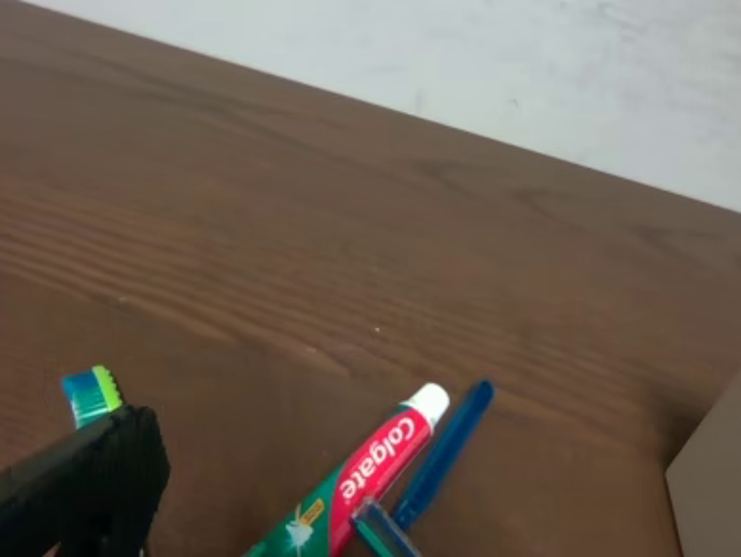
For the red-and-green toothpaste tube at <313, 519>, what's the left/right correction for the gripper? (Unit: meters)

Best guess: 0.049 meters left.

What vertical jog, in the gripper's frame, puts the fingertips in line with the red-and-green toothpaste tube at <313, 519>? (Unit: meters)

Move 0.136 meters down.

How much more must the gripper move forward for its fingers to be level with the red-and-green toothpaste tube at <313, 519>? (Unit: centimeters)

9.0 centimeters in the pointing direction.

